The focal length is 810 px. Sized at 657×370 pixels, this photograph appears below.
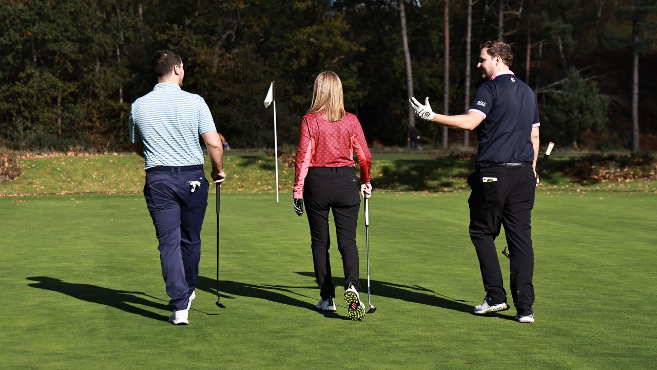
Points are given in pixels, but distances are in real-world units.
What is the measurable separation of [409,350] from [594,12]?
67087 mm

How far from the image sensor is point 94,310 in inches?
275

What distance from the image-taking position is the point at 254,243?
39.2ft

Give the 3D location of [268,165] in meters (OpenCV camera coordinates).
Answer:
(-2.24, -0.73, 29.97)

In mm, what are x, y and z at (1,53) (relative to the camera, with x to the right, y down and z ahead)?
(-18764, -7532, 46344)

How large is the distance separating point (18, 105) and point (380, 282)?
140 feet

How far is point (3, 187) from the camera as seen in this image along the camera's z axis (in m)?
25.3

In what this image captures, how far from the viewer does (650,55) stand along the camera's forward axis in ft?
190

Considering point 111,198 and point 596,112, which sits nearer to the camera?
point 111,198

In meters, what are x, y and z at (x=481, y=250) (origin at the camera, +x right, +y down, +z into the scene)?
(1.28, 0.55, 6.76)

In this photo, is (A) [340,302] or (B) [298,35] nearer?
(A) [340,302]

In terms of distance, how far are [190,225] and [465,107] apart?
44004 mm

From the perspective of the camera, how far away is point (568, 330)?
20.6 ft

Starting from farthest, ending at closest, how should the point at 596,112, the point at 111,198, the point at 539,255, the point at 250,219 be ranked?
1. the point at 596,112
2. the point at 111,198
3. the point at 250,219
4. the point at 539,255

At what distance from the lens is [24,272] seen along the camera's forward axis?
9.16 meters

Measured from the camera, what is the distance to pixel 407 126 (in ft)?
190

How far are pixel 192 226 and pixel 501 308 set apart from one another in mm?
2674

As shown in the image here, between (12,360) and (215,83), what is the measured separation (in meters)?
44.5

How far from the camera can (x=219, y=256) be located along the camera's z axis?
10.6 metres

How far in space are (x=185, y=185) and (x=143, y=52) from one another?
47731 millimetres

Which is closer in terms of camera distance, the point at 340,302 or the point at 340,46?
the point at 340,302

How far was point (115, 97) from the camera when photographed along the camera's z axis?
53438 mm

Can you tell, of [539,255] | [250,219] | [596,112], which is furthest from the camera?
[596,112]
